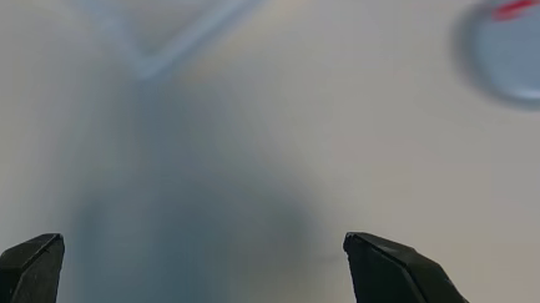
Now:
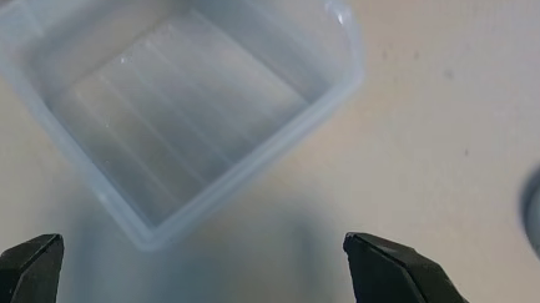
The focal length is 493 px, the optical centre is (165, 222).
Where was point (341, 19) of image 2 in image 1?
out of view
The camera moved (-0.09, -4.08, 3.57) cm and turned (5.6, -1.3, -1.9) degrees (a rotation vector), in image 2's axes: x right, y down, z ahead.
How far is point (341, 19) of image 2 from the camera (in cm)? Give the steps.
In image 1: out of view, so can't triangulate
Depth by eye: about 19.8 cm
